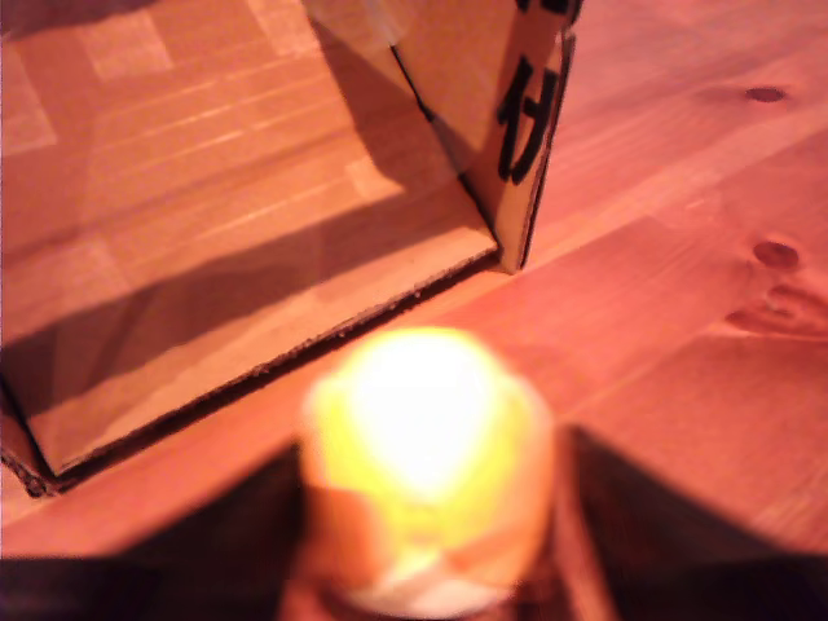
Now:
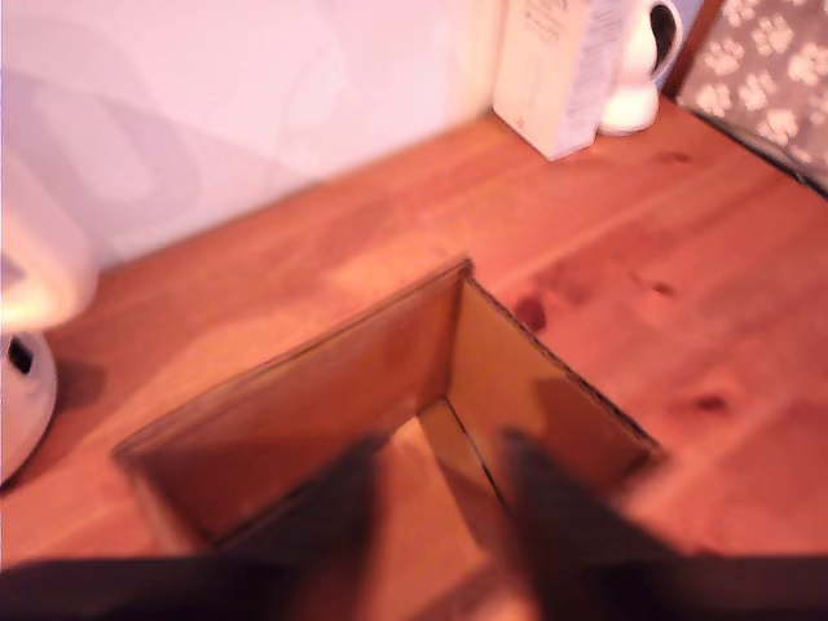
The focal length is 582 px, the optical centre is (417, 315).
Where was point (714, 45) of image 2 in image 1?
out of view
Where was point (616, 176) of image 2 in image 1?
out of view
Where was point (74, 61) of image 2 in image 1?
out of view
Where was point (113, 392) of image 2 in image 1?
out of view
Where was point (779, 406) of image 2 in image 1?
out of view
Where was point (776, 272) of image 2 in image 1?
out of view
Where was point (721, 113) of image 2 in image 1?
out of view
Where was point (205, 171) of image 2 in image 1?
out of view
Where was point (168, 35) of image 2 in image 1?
out of view
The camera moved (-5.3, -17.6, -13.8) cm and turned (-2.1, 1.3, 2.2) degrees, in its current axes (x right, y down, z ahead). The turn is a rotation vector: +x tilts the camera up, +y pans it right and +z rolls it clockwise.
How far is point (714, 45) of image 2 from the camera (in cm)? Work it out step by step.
Same point in image 1: out of view, so can't triangulate
Depth ≈ 56.4 cm
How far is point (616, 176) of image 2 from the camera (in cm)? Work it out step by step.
Same point in image 1: out of view, so can't triangulate
Depth ≈ 53.6 cm
